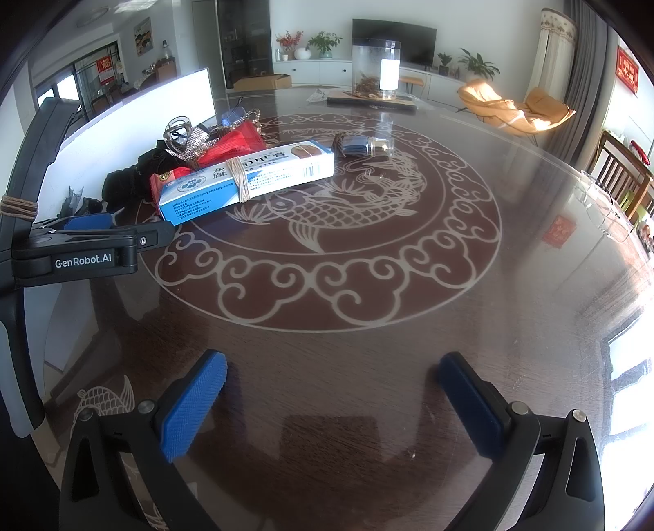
<question>Can you estimate how far the point at [438, 211] is from the point at [501, 249]?
1) 6 centimeters
2) 34 centimeters
3) 11 centimeters
4) 19 centimeters</question>
<answer>1) 6 centimeters</answer>
<question>What's the spatial distance between the point at [286, 426] and the point at [127, 291]?
1) 57 centimeters
2) 114 centimeters
3) 29 centimeters
4) 14 centimeters</question>
<answer>4) 14 centimeters</answer>
<question>For the log: distance between the point at [267, 443] and the point at [491, 141]?
1) 92 centimeters
2) 130 centimeters
3) 66 centimeters
4) 47 centimeters</question>
<answer>4) 47 centimeters</answer>
<question>Report the depth value at the point at [267, 443].
1) 18 centimeters
2) 9 centimeters</question>
<answer>2) 9 centimeters</answer>
<question>Is the point at [127, 291] nearer to the camera than the point at [501, 249], or the other way round?
1) the point at [127, 291]
2) the point at [501, 249]</question>
<answer>1) the point at [127, 291]</answer>
<question>Guess how far the point at [491, 141] is from the lens.
1) 13 centimeters
2) 31 centimeters
3) 20 centimeters</question>
<answer>2) 31 centimeters</answer>
<question>Which object lies further away from the lens, the point at [224, 412] or the point at [438, 211]?
1) the point at [224, 412]
2) the point at [438, 211]</question>
<answer>2) the point at [438, 211]</answer>
<question>What depth would a depth sensor at the camera report for the point at [286, 426]?
1) 10 centimeters
2) 5 centimeters
3) 3 centimeters</question>
<answer>1) 10 centimeters</answer>
